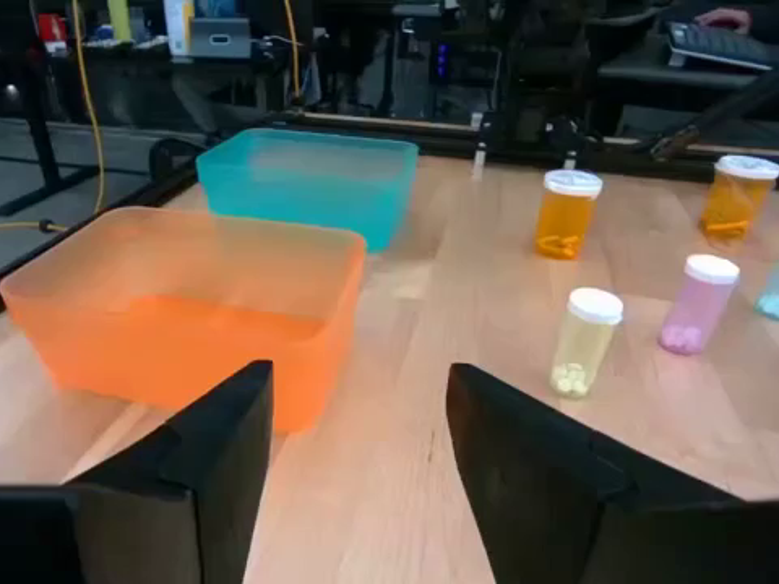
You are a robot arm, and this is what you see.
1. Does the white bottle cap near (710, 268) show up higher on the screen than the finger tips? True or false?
True.
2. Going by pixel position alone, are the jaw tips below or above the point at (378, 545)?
Above.
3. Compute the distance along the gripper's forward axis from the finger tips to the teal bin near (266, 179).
356 mm.
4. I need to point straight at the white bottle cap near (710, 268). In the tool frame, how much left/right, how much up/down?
Right: 226 mm, down: 35 mm.
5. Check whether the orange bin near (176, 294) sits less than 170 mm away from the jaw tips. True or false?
False.
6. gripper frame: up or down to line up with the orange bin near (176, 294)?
Down.
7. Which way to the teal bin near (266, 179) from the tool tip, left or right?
Left.
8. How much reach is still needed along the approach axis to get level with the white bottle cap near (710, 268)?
205 mm.
